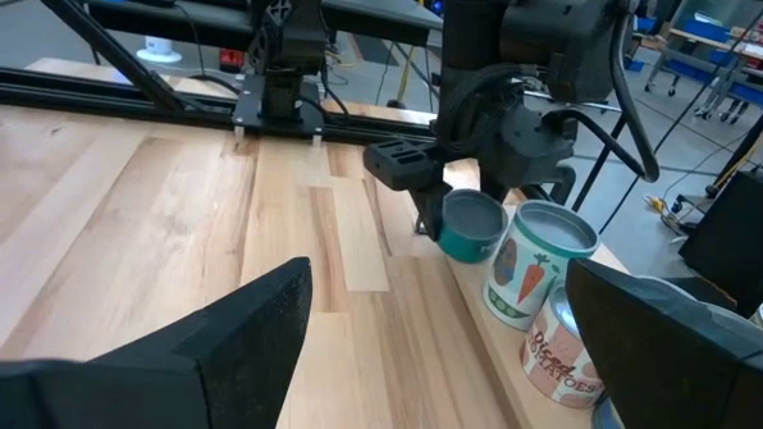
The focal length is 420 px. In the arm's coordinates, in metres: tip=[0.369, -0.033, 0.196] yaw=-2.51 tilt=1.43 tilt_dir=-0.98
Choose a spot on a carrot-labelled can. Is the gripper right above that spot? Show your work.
Carrot-labelled can: at (538, 269)
Going straight down, the gripper lands: below the picture
Error right in the picture ≈ 0.108 m
Error up in the picture ≈ 0.149 m
Picture right, in the arm's axes = (cos(yaw), sin(yaw)) = (cos(-2.51), sin(-2.51)) = (-0.807, -0.590)
Picture up, in the arm's axes = (-sin(yaw), cos(yaw)) = (0.590, -0.807)
Move = error right × picture right + error up × picture up = 0.108 × (-0.807, -0.590) + 0.149 × (0.590, -0.807) = (0.001, -0.184) m
Goal = tip + move = (0.369, -0.033) + (0.001, -0.184) = (0.370, -0.217) m
Distance to move = √(0.001² + (-0.184)²) = 0.184 m
Lined up (within 0.02 m)? 0.184 ≥ 0.02, so no
